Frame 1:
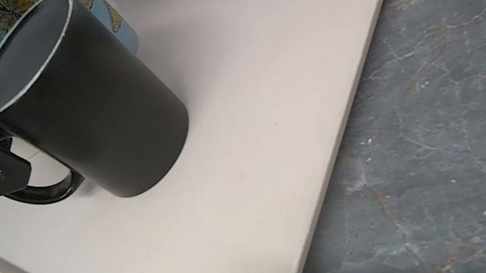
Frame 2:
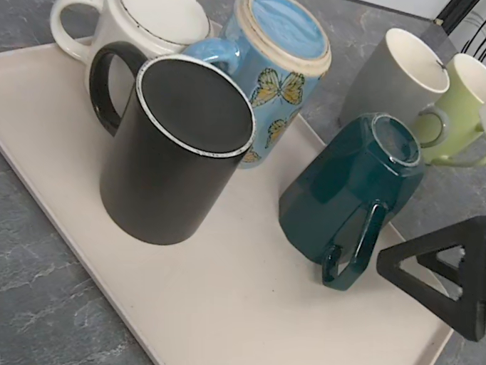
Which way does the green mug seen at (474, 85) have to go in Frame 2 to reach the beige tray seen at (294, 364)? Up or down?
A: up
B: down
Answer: B
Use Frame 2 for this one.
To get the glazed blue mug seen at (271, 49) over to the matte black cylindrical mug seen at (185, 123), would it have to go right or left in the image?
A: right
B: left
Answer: B
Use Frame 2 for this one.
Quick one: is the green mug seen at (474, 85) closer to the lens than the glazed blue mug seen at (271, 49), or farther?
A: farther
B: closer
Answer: A
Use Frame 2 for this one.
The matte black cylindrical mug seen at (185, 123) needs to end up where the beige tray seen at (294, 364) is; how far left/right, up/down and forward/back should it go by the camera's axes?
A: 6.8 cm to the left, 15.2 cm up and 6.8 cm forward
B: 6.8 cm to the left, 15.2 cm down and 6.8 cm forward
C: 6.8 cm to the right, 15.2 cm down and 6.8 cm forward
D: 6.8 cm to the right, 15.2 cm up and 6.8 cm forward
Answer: C
